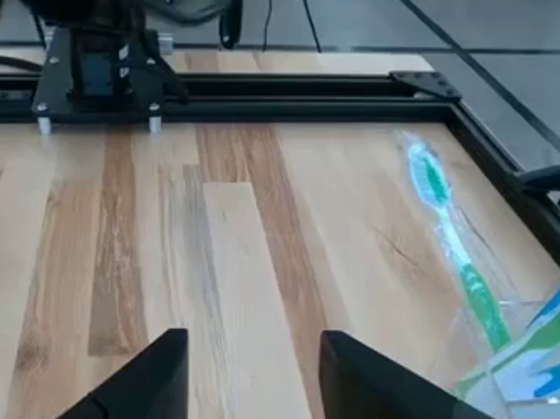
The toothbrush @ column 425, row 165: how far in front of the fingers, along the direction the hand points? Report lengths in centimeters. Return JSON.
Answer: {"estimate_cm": 15}
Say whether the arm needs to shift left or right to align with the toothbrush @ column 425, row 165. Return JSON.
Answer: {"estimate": "right"}
